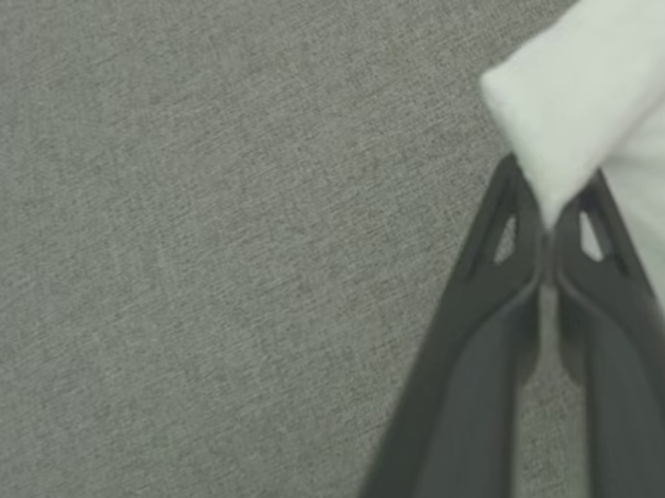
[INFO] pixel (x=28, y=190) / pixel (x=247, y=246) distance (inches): 3.6
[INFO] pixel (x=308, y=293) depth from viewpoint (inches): 8.4
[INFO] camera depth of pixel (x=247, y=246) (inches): 8.8
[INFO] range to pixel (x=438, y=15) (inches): 7.9
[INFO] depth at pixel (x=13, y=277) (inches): 10.6
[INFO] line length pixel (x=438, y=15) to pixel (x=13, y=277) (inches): 6.6
